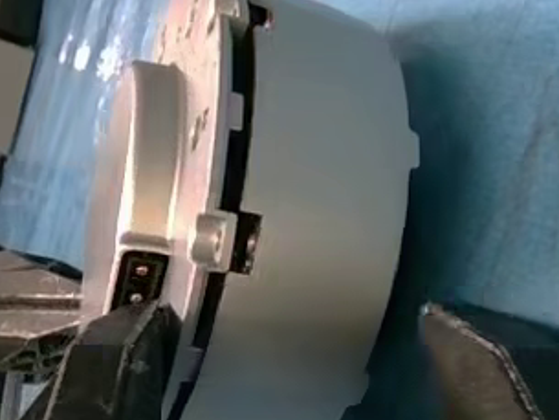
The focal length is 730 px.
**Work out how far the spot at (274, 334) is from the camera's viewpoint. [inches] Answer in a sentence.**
The distance between the camera and the spot at (274, 334) comes out to 4.1 inches.

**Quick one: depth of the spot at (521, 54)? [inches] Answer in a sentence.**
The spot at (521, 54) has a depth from the camera of 4.4 inches.

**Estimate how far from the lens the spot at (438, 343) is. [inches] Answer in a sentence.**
The camera sees the spot at (438, 343) at a depth of 3.8 inches.

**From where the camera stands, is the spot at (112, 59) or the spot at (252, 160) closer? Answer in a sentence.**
Of the spot at (112, 59) and the spot at (252, 160), the one in front from the camera's view is the spot at (252, 160).

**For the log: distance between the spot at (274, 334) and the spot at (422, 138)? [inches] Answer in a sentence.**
The spot at (274, 334) and the spot at (422, 138) are 1.8 inches apart.

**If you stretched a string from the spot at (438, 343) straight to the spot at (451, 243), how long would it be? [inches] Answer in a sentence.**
The distance separating the spot at (438, 343) and the spot at (451, 243) is roughly 0.9 inches.

